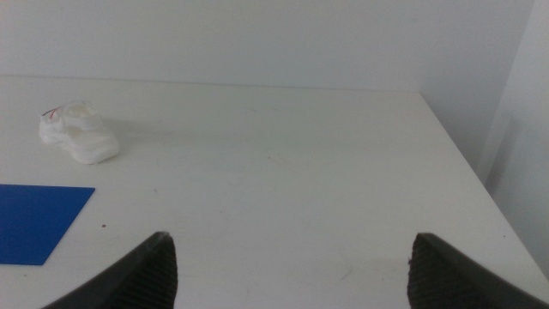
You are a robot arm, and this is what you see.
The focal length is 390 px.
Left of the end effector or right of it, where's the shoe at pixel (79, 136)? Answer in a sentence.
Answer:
The lateral correction needed for the shoe at pixel (79, 136) is to the left.
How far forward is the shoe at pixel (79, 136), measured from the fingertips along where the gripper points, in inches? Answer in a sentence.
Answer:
The forward offset of the shoe at pixel (79, 136) from the gripper's fingertips along the gripper's pointing direction is 12.5 in.
